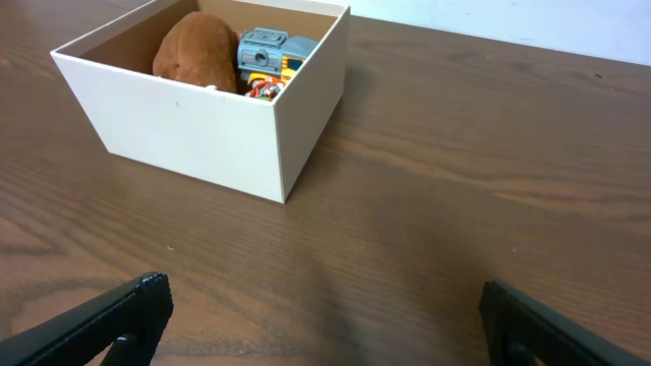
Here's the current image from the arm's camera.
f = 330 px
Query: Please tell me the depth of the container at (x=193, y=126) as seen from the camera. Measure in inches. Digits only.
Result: 9.6
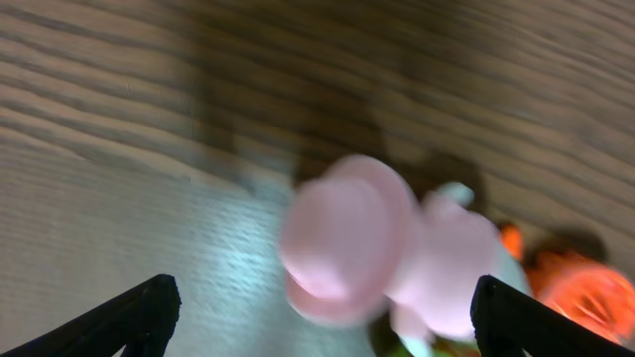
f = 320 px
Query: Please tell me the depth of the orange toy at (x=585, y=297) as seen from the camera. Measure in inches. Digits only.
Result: 6.1
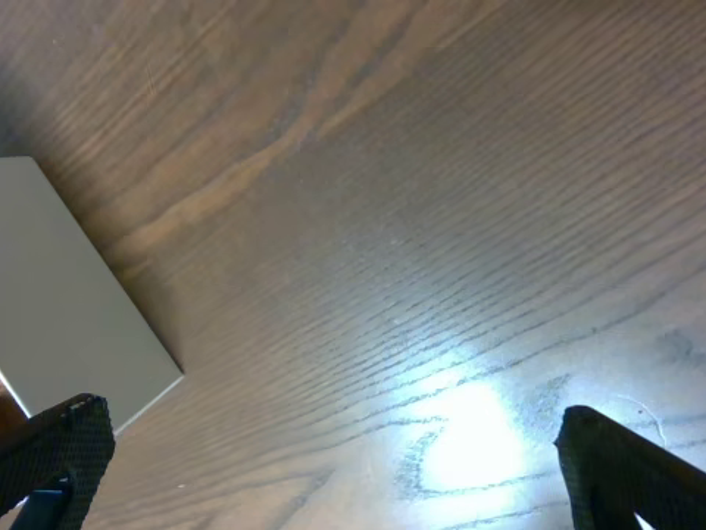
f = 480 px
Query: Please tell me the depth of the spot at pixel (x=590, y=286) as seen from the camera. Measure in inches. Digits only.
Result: 9.8
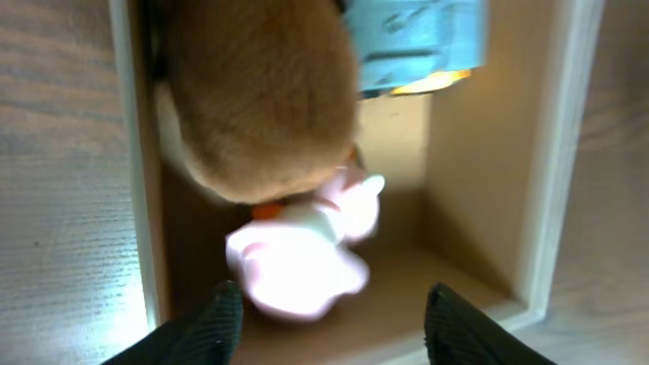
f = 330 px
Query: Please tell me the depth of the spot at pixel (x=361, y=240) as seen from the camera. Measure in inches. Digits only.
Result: 9.5
